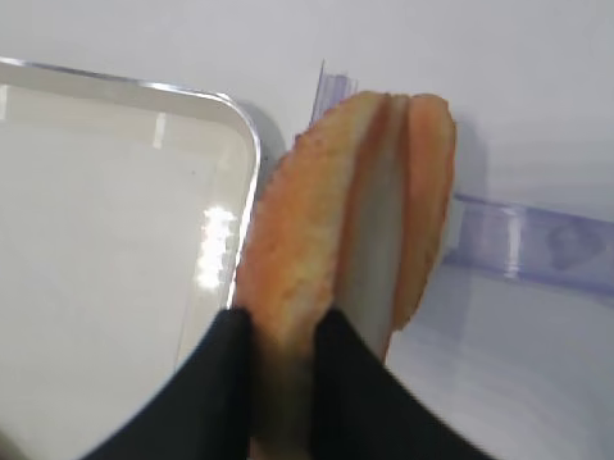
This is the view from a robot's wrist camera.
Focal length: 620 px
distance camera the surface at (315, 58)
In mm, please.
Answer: 308 mm
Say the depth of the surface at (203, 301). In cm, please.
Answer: 31.2 cm
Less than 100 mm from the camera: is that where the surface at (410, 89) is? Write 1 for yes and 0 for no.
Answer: 0
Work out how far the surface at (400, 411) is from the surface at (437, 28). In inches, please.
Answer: 9.9 in
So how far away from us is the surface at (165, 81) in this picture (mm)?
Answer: 318 mm
